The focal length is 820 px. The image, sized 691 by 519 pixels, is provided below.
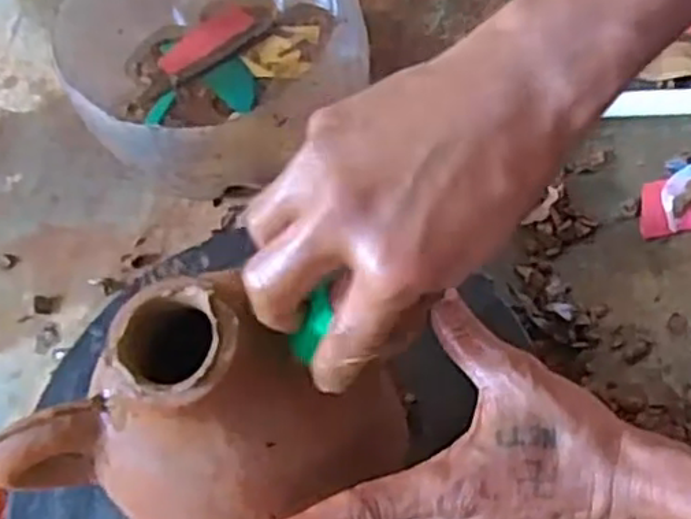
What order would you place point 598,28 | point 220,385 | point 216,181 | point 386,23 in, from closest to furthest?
1. point 598,28
2. point 220,385
3. point 216,181
4. point 386,23

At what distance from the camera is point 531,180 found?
298mm

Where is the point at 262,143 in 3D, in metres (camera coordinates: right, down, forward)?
(-0.059, -0.087, 0.631)

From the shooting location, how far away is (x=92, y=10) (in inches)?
29.88

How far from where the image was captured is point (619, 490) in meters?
0.350

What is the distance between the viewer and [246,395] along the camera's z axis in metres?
0.361

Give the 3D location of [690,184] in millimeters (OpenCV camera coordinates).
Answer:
(283, -62, 637)

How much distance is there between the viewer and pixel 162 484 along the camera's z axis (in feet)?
1.256

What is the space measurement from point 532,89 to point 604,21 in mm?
37

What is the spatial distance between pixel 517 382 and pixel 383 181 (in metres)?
0.133

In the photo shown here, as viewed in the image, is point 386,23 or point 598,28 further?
point 386,23

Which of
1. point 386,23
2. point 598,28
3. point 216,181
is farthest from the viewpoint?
point 386,23

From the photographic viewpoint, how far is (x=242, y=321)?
355mm

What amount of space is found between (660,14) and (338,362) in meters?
0.184

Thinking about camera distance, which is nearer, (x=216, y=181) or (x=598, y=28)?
(x=598, y=28)

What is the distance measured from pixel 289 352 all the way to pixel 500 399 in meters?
0.098

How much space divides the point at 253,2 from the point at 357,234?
562 mm

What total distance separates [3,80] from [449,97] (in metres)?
0.671

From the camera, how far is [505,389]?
0.372 m

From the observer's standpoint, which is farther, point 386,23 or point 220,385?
point 386,23

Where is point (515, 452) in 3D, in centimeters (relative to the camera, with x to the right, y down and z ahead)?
(7.6, 8.6, 35.5)

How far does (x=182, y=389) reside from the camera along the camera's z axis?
13.56 inches

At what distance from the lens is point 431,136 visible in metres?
0.295
